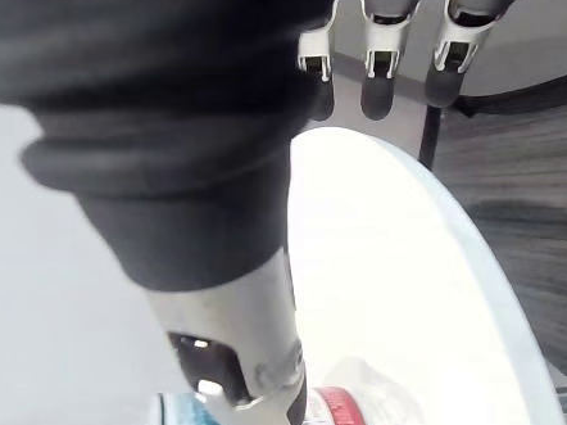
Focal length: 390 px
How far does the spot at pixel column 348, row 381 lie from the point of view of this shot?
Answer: 0.210 m
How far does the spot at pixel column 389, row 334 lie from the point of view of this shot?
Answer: 0.186 m
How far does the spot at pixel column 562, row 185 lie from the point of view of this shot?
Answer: 0.659 m
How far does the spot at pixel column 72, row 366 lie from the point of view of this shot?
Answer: 0.686 m
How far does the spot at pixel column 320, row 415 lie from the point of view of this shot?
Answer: 0.195 m
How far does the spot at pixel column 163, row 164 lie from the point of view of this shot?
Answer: 0.050 m
